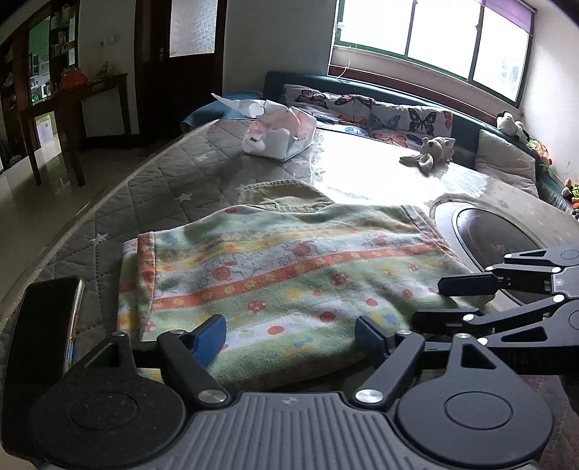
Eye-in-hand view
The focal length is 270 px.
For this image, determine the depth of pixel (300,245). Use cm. 22.3 cm.
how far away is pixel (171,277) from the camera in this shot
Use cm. 19.6 cm.
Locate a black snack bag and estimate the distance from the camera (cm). Black snack bag not found.
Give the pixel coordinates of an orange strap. Not visible.
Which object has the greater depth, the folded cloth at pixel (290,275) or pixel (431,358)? The folded cloth at pixel (290,275).
